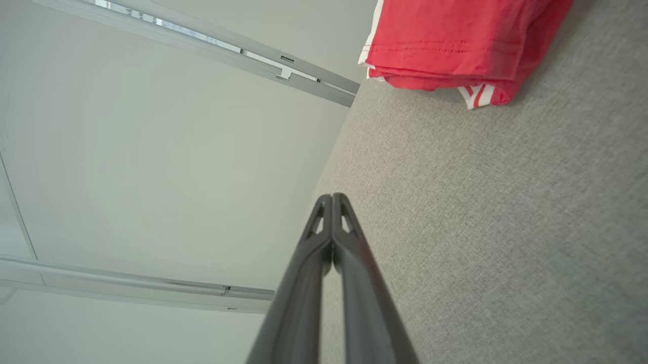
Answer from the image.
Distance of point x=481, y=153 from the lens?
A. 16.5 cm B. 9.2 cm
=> A
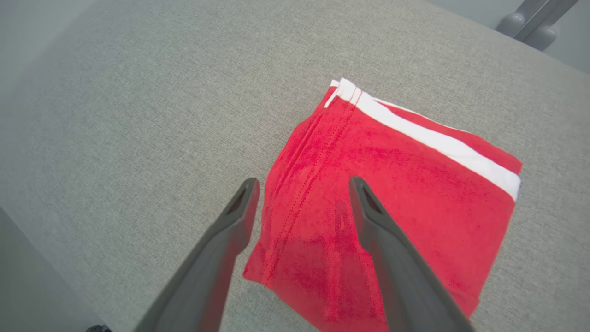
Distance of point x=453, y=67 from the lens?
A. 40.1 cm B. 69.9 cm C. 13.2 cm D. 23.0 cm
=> D
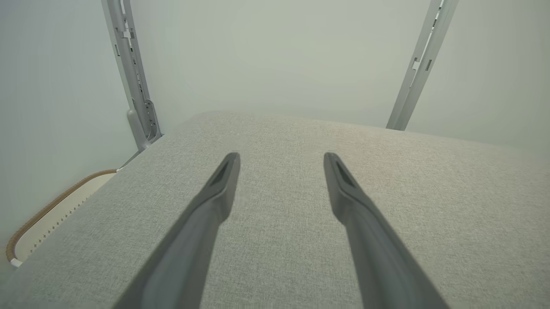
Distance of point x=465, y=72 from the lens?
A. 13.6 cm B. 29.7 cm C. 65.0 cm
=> C
